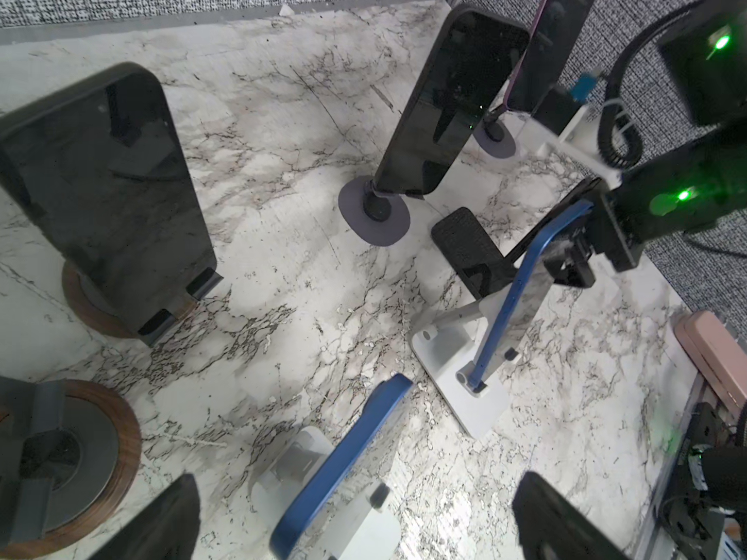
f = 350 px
<question>When laying out callouts, which side of the black phone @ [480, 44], left or right, is nearer the gripper?</question>
<answer>Left.</answer>
<question>Is 'go left' good advice for getting the gripper to the black phone, judging by the camera view?</question>
<answer>No.</answer>
